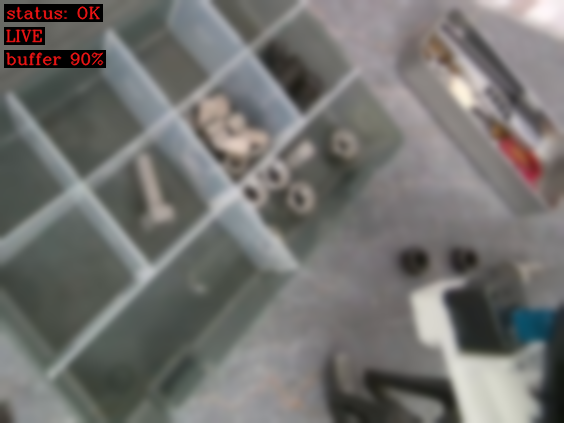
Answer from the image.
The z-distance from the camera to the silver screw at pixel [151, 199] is 28 cm.
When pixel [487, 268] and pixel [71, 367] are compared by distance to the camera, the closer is pixel [71, 367].
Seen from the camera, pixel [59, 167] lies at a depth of 23 cm.
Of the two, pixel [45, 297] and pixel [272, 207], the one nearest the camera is pixel [45, 297].
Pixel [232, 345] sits 26 cm from the camera.
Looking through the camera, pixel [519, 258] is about 47 cm away.
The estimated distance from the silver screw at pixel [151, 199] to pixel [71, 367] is 11 cm.
